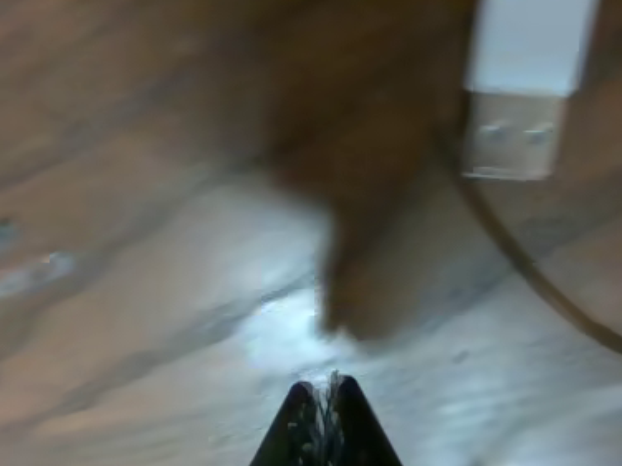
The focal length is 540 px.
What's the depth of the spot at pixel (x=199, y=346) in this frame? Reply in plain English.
The depth is 11.8 cm.

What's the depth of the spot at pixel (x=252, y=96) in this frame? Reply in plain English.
The depth is 9.2 cm.

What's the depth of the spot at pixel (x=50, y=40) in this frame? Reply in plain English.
The depth is 9.3 cm.

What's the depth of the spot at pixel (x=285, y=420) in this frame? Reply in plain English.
The depth is 7.7 cm.

